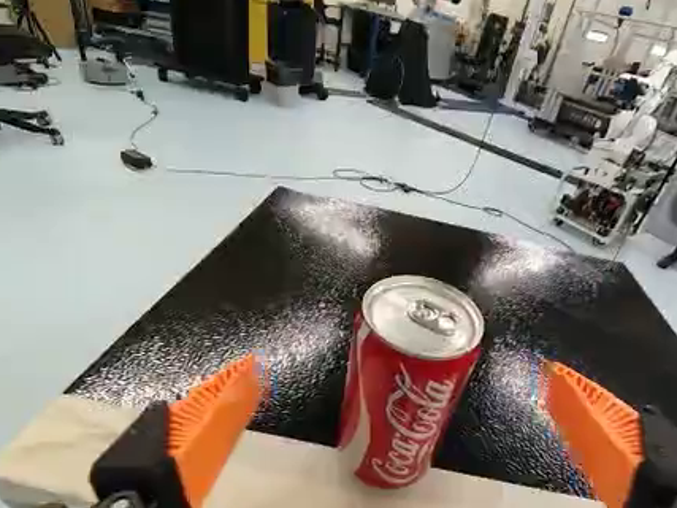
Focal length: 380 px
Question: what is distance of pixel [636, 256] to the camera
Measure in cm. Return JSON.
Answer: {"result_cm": 239.2}

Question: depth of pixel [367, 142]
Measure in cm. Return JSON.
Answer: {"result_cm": 363.2}

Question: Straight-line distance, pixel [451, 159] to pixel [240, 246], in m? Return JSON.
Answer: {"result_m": 3.575}

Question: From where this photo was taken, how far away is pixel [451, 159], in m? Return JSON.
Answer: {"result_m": 3.639}

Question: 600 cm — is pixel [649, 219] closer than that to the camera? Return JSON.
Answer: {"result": true}

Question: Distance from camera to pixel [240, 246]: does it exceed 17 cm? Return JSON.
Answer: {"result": true}

